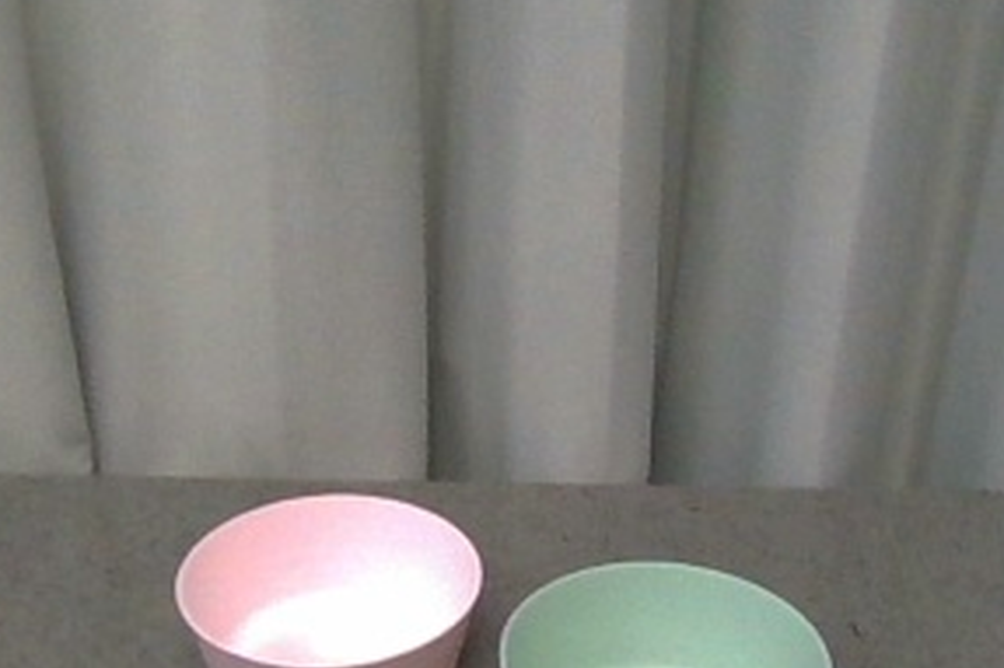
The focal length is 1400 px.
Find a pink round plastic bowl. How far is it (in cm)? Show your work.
Position in the image: (327, 606)
Edge pixels: (183, 615), (470, 615)
Apparent size = 470 - 183 = 287 px
Actual size: about 11.4 cm
Depth = focal length * actual size / apparent size = 1400 * 11.4 / 287 = 55.6 cm
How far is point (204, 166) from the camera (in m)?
0.624
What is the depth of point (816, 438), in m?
0.706
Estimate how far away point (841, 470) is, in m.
0.720
